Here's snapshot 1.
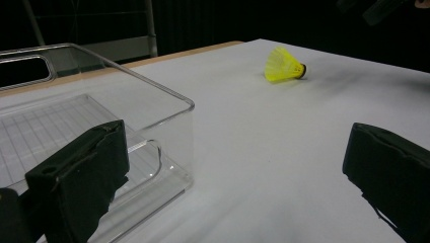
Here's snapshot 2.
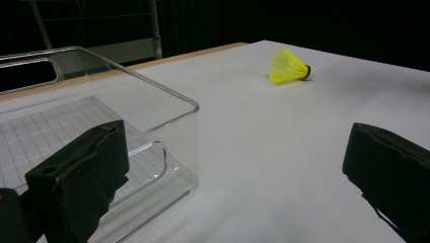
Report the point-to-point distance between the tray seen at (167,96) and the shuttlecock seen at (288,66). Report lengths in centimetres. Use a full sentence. The shuttlecock seen at (288,66) lies at a distance from the tray seen at (167,96) of about 28.2cm.
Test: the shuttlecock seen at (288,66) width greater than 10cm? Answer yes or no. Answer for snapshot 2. No.
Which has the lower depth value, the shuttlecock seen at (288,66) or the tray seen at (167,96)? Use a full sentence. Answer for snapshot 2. When the shuttlecock seen at (288,66) and the tray seen at (167,96) are compared by distance to the camera, the closer is the tray.
